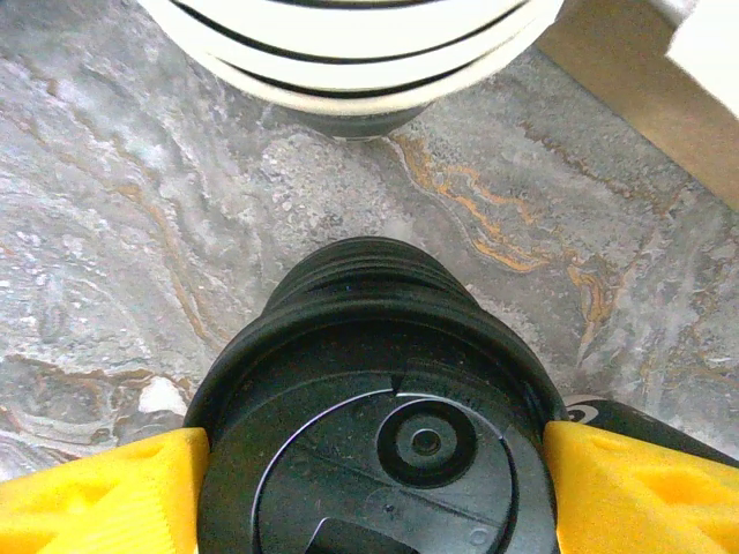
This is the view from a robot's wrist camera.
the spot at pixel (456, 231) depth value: 0.195 meters
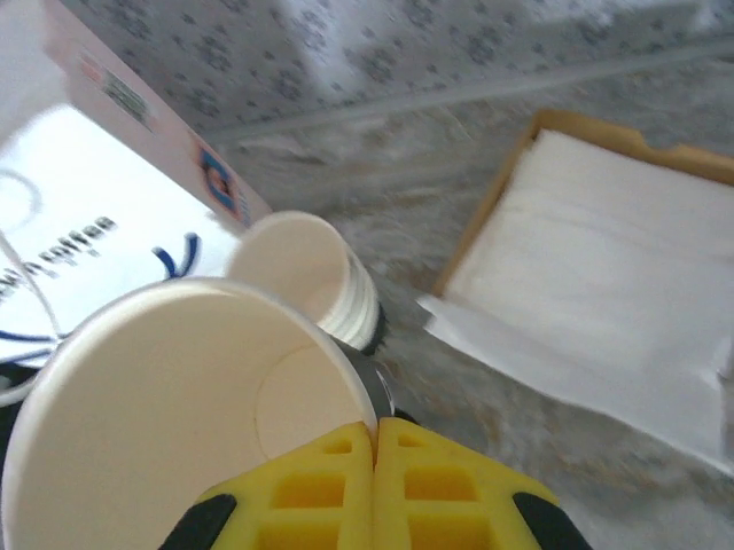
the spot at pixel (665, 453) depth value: 0.348 meters
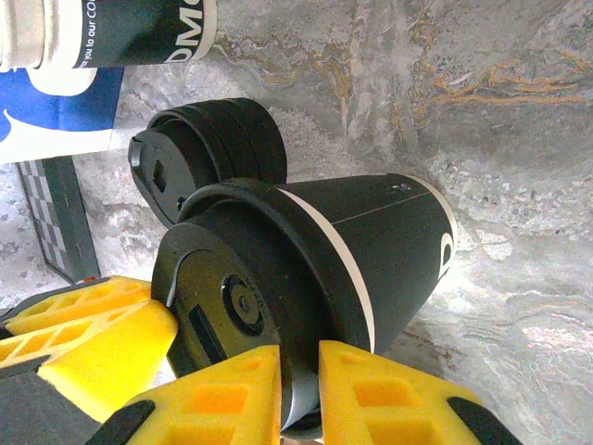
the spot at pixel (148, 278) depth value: 0.467 meters
